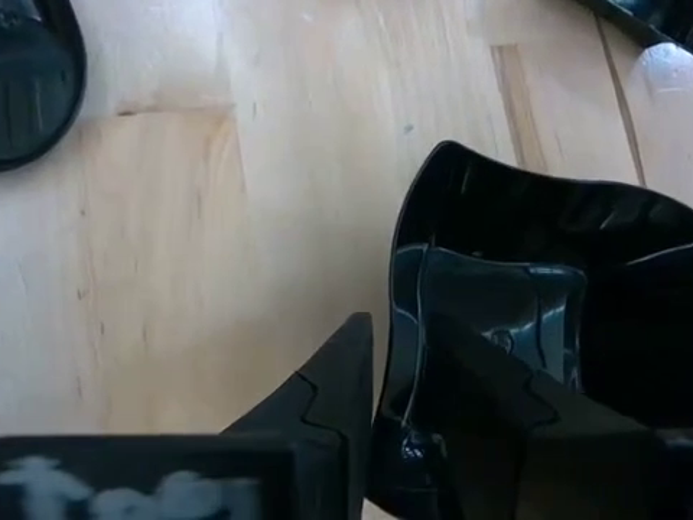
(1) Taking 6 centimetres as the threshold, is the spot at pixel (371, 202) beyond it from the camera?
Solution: yes
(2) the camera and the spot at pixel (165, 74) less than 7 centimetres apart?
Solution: no
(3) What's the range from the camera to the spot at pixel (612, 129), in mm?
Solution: Roughly 158 millimetres.
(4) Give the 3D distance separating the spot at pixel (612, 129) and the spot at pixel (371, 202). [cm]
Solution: 9.0 centimetres
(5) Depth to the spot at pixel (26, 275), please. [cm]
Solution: The depth is 12.9 centimetres.
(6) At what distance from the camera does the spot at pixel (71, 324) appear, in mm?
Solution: Close to 129 millimetres.
